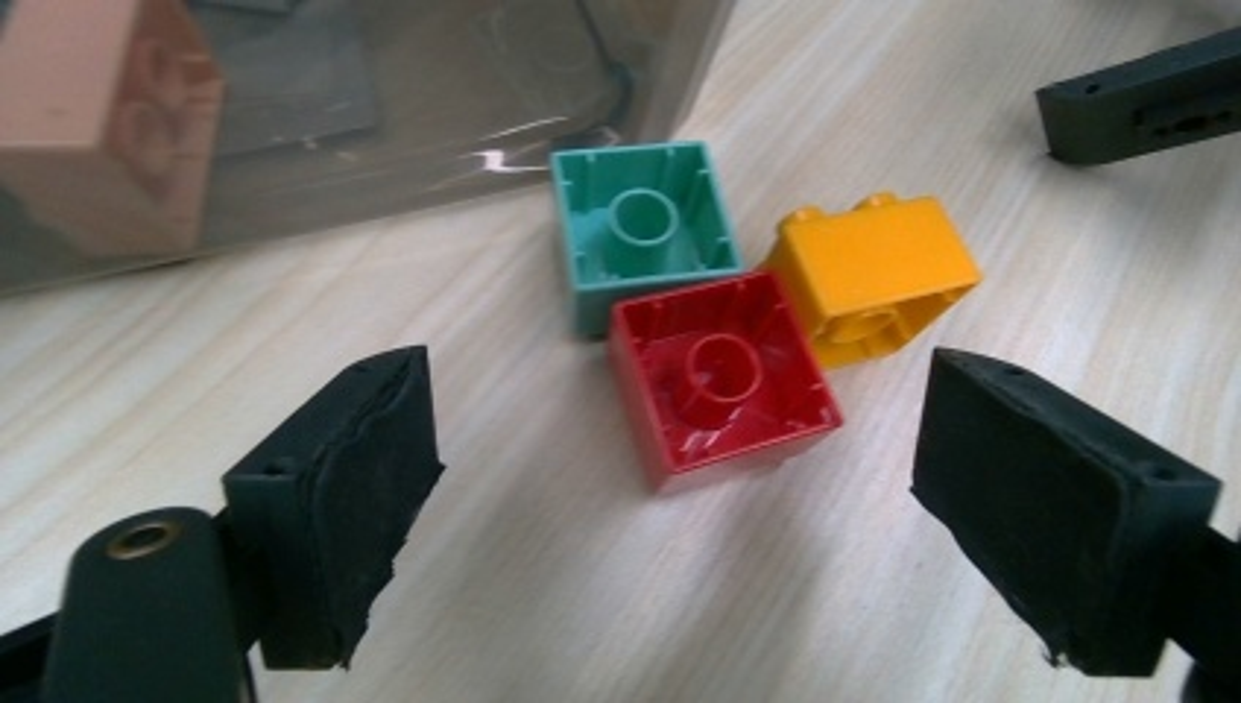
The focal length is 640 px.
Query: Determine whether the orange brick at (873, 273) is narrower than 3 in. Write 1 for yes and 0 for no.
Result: 1
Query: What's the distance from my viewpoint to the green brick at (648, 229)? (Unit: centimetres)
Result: 13.0 cm.
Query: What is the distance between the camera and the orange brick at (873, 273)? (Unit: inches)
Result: 4.4 in.
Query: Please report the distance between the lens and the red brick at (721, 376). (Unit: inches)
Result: 4.6 in.
